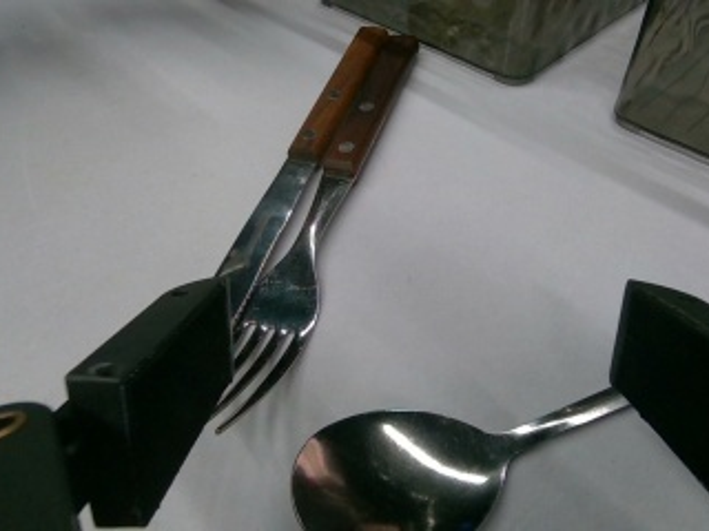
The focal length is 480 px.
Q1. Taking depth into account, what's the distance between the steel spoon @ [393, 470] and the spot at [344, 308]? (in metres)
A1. about 0.056 m

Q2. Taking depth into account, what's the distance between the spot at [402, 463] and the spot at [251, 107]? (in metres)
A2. about 0.178 m

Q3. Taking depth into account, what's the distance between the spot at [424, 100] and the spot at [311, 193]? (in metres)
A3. about 0.075 m

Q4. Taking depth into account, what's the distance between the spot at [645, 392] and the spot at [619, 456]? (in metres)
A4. about 0.039 m

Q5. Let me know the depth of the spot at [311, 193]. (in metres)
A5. about 0.178 m

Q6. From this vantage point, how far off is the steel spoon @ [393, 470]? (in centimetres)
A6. about 10.6 cm

